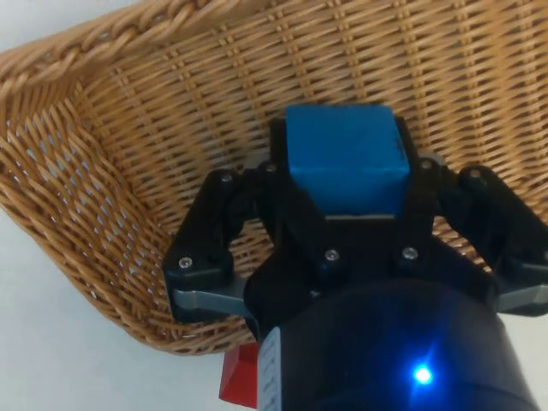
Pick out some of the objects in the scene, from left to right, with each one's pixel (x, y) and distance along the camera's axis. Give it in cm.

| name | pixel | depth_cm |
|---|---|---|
| wicker basket | [111, 126] | 26.8 |
| red block | [238, 386] | 36.2 |

